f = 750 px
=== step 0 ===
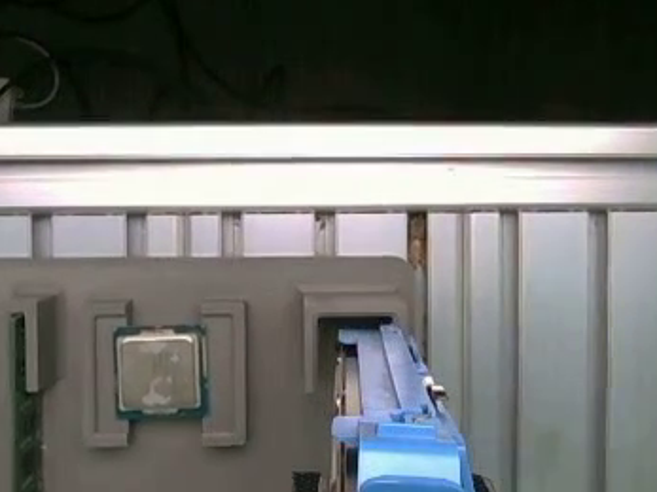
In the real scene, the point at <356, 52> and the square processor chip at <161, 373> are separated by 91.3 centimeters, point to point.
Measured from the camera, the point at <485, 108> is 115.0 centimeters away.
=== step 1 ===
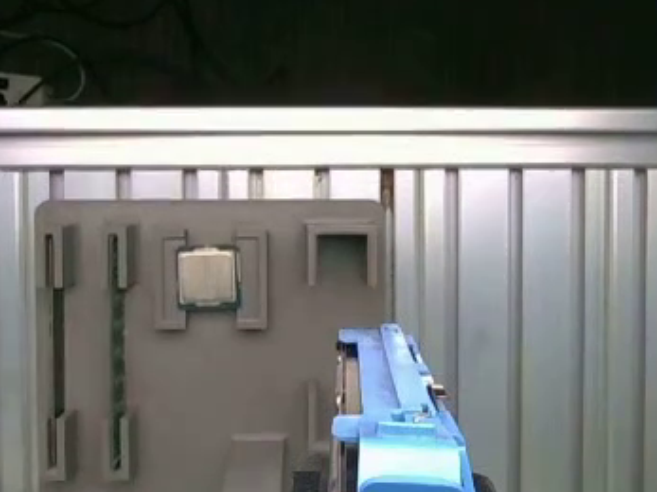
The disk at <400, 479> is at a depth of 13.0 centimeters.
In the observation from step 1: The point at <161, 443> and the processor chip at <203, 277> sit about 10.5 centimeters from each other.
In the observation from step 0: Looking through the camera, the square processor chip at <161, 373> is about 30.3 centimeters away.
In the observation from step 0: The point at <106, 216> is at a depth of 31.9 centimeters.
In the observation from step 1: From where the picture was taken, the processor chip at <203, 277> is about 43.8 centimeters away.
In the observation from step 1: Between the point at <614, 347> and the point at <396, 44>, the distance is 90.8 centimeters.
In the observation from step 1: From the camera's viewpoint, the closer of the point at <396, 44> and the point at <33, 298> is the point at <33, 298>.
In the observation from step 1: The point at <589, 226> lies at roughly 46.3 centimeters from the camera.
